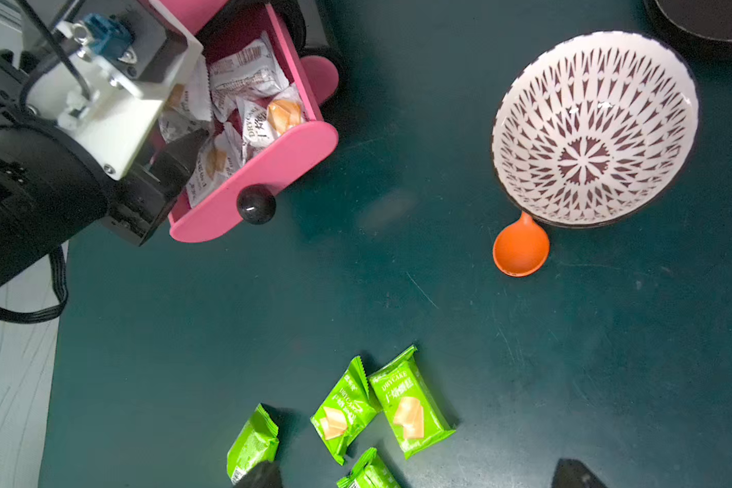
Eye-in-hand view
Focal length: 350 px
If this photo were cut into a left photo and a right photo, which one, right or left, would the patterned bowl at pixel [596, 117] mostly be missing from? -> left
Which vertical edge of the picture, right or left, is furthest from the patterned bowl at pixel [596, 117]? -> left
